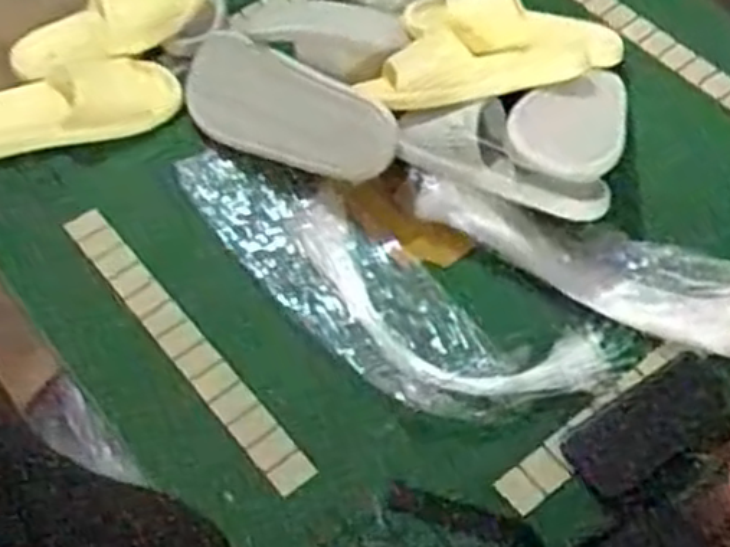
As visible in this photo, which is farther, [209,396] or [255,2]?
[255,2]

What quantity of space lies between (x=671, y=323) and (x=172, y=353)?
1.558ft

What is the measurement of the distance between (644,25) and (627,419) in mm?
510

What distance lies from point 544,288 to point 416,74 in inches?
10.50

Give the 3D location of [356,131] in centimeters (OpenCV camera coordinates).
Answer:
(-0.9, -14.5, 104.0)

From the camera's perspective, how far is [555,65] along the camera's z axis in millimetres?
1059

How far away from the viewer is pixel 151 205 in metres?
1.053

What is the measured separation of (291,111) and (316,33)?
88 mm

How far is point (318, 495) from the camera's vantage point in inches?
35.45

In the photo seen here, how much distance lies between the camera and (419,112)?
102.1cm

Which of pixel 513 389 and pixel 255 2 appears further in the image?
pixel 255 2

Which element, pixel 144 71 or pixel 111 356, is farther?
pixel 144 71

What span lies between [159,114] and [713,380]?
0.617 metres

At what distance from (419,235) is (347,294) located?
10.3 cm

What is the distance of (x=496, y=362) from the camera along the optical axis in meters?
0.935

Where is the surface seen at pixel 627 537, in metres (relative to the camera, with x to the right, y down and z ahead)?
(0.219, 0.221, 0.849)

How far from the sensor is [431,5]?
110.9 cm

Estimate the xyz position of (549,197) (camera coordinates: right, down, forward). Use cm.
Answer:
(18.0, -7.4, 99.4)

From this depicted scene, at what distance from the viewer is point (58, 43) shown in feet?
3.618

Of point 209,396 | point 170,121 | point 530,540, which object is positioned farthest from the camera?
point 170,121

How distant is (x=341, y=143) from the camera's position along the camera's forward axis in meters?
1.043

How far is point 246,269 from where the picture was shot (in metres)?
1.010

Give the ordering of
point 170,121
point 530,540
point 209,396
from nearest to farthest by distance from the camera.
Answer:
point 530,540 → point 209,396 → point 170,121
